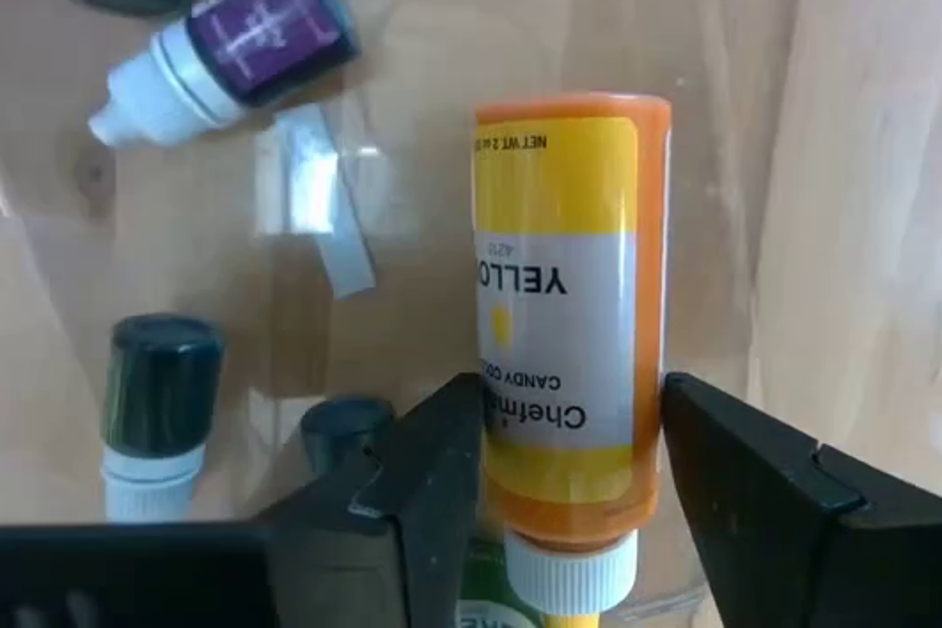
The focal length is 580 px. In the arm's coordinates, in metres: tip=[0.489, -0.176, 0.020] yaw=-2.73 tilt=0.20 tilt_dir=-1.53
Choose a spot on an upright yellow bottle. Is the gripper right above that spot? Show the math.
Upright yellow bottle: at (565, 293)
Going straight down, the gripper lands at: (585, 406)
Gap right in the picture ≈ -0.006 m
Gap up in the picture ≈ 0.023 m
Picture right, in the arm's axes = (cos(yaw), sin(yaw)) = (cos(-2.73), sin(-2.73)) = (-0.916, -0.400)
Picture up, in the arm's axes = (-sin(yaw), cos(yaw)) = (0.400, -0.916)
Move = gap right × picture right + gap up × picture up = -0.006 × (-0.916, -0.400) + 0.023 × (0.400, -0.916) = (0.015, -0.019) m
New position = tip + move = (0.489, -0.176) + (0.015, -0.019) = (0.504, -0.195) m
Length of the move = √(0.015² + (-0.019)²) = 0.024 m
Lined up (within 0.02 m)? 0.024 ≥ 0.02, so no
